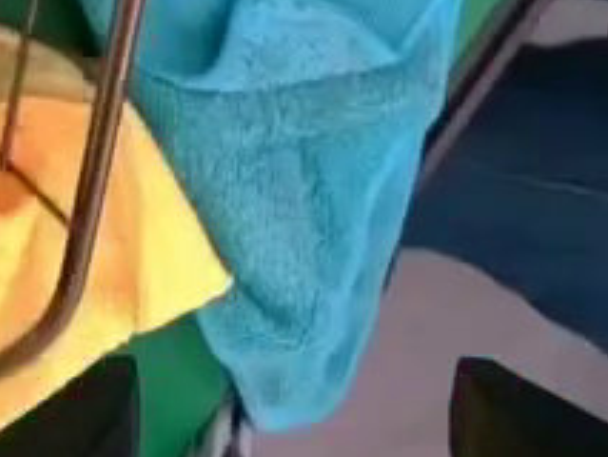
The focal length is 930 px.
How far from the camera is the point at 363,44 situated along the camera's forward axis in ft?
0.979

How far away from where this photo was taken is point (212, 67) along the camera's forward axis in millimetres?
270

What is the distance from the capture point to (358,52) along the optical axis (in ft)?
0.978

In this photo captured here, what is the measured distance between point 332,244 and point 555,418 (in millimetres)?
231

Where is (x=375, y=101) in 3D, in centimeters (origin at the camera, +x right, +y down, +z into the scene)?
(2.2, -4.1, 30.7)

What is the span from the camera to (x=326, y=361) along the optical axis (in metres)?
0.331

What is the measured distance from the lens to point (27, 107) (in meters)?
0.234

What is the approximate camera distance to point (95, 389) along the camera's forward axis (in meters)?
0.091

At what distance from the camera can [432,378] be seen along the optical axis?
5.058 feet

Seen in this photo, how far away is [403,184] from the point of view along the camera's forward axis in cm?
33.7

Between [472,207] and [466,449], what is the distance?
0.524 metres

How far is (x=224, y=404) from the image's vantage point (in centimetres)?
34.0

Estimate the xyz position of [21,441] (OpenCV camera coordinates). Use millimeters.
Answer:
(-24, 18, 77)

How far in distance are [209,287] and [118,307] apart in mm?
30

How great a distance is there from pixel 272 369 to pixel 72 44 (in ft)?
0.408

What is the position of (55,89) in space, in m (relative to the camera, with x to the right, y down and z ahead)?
(-0.066, -0.037, 0.240)
